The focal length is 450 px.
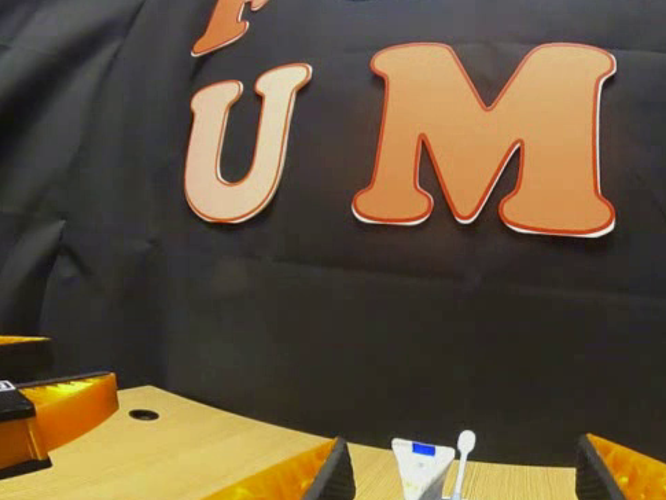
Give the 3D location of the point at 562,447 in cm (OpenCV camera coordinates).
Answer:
(29.7, 31.5, 48.9)

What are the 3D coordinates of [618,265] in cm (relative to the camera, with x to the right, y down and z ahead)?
(34.2, 2.1, 45.0)

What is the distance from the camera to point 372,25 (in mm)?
641

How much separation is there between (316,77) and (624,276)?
58.3 cm

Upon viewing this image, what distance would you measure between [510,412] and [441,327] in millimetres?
167

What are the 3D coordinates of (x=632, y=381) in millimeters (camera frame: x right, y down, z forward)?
(369, 195, 440)

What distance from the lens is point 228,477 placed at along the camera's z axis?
0.49 m

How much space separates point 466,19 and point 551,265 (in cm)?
43.5

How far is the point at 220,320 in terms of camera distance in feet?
2.61

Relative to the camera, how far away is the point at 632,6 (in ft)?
1.41

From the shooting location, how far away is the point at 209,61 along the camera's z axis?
2.817ft

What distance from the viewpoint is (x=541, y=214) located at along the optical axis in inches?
19.57

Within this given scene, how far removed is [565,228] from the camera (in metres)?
0.48

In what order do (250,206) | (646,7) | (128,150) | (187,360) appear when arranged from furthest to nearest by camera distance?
(128,150) > (187,360) > (250,206) > (646,7)

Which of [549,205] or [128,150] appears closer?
[549,205]

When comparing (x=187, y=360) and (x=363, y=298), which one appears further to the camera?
(x=187, y=360)

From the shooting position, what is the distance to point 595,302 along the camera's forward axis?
0.47 m

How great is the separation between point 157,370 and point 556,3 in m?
1.09

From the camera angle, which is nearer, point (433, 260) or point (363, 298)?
point (433, 260)

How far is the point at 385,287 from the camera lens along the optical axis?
0.62 metres

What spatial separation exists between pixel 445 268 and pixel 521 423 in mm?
269

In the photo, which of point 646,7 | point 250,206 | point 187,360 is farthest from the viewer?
point 187,360

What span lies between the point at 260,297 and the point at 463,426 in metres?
0.40
